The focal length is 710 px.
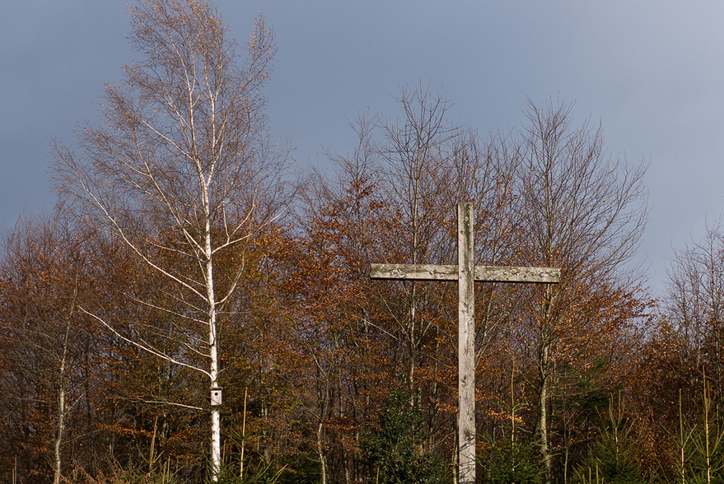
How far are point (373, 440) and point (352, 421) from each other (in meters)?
3.50

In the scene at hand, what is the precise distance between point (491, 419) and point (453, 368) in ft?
11.0

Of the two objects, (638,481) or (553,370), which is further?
(553,370)

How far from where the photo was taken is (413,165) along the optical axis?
16.8 metres

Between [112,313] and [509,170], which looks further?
[112,313]

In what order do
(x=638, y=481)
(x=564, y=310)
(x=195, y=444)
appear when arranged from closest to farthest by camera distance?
(x=638, y=481) → (x=564, y=310) → (x=195, y=444)

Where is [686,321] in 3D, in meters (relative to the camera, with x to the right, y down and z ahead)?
(9.35, 2.24, 19.27)

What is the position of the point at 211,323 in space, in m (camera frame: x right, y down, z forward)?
(-2.57, 1.43, 12.74)

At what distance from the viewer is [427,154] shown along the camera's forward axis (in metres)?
16.7

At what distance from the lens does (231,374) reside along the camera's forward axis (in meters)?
17.0

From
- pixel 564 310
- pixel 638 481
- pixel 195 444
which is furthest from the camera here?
pixel 195 444

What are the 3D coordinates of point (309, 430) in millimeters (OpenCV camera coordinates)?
(-1278, 4590, 17256)

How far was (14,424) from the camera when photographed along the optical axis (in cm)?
2141

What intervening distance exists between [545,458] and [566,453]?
204cm

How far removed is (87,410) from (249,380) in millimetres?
6266

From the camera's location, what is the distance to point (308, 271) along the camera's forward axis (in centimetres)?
1724

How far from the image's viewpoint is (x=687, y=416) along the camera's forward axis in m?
16.9

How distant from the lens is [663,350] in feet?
62.0

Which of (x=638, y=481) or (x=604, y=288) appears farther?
(x=604, y=288)

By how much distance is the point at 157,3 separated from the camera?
13869 mm

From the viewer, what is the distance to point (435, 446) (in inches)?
603

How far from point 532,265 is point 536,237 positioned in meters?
0.75

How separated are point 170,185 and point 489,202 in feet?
22.0
